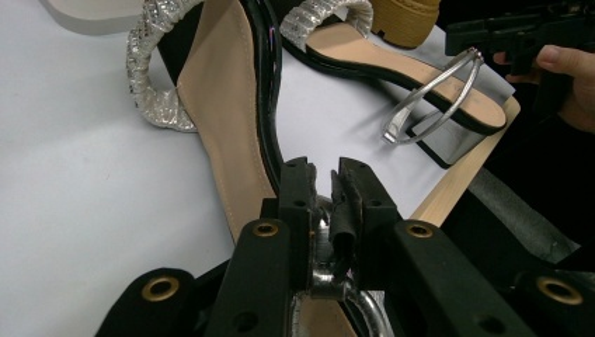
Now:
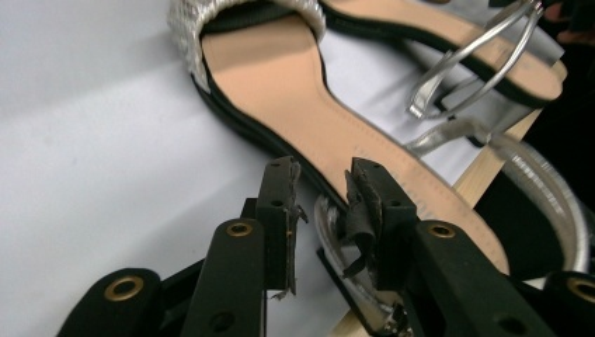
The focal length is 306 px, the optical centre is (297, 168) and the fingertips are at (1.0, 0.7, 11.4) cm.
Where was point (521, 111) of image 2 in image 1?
[476, 137]
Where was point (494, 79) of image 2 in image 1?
[450, 110]
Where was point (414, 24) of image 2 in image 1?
[385, 66]
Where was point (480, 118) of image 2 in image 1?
[444, 143]
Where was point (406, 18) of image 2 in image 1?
[378, 62]
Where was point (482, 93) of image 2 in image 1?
[441, 121]
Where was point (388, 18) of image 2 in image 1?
[363, 62]
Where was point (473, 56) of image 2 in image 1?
[434, 92]
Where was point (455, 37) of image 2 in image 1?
[419, 77]
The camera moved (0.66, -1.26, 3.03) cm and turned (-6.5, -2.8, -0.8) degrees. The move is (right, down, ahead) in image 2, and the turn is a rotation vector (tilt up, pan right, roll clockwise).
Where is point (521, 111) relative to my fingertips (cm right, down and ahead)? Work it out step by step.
Match in image 1: (476, 137)
Lens distortion: small
Corrected for the turn = (476, 137) rotated by (6.5, 2.8, 0.8) degrees = (501, 103)
Shift in x = 501 - 521 = -20 px
Pixels from centre = 501 - 297 = 204 px
Depth = (focal length × move right - pixels from centre × move ahead) / shift = (306 × 0.66 - 204 × 3.03) / (-20) = (201.96 - 618.12) / (-20) = -416.16 / (-20) = 20.8 cm
Right of the camera ≈ 15.4 cm
Down from the camera ≈ -3.9 cm
From the fingertips = (right, down, depth) - fingertips = (15.4, -3.9, 20.8) - (1.0, 0.7, 11.4) = (14.4, -4.6, 9.4) cm
Between the fingers? no
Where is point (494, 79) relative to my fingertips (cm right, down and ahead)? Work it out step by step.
Match in image 1: (450, 110)
Lens distortion: small
Corrected for the turn = (450, 110) rotated by (6.5, 2.8, 0.8) degrees = (475, 73)
Shift in x = 475 - 494 = -19 px
Pixels from centre = 475 - 297 = 178 px
Depth = (focal length × move right - pixels from centre × move ahead) / shift = (306 × 0.66 - 178 × 3.03) / (-19) = (201.96 - 539.34) / (-19) = -337.38 / (-19) = 17.8 cm
Right of the camera = (x - centre x) × depth / focal length = (494 - 297) × 17.8 / 306 = 11.5 cm
Down from the camera = (y - centre y) × depth / focal length = (79 - 168) × 17.8 / 306 = -5.2 cm
From the fingertips = (right, down, depth) - fingertips = (11.5, -5.2, 17.8) - (1.0, 0.7, 11.4) = (10.5, -5.9, 6.4) cm
Between the fingers? no
